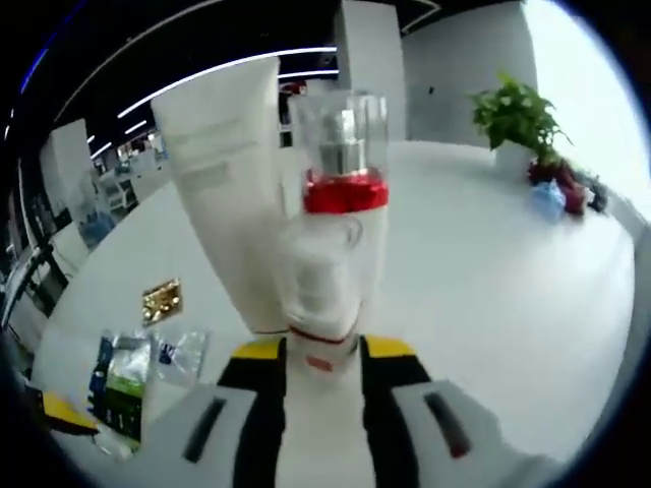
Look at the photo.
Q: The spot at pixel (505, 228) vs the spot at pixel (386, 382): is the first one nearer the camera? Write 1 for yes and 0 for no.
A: 0
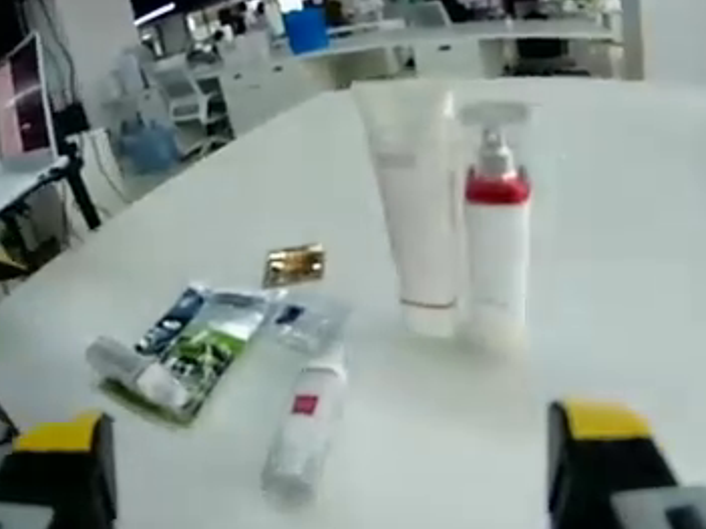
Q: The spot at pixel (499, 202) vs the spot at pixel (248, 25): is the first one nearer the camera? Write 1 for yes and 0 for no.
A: 1
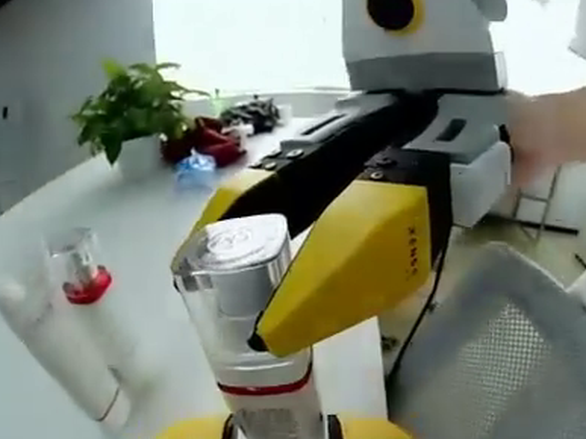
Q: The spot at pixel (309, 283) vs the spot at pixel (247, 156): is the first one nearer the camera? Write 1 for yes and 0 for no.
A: 1
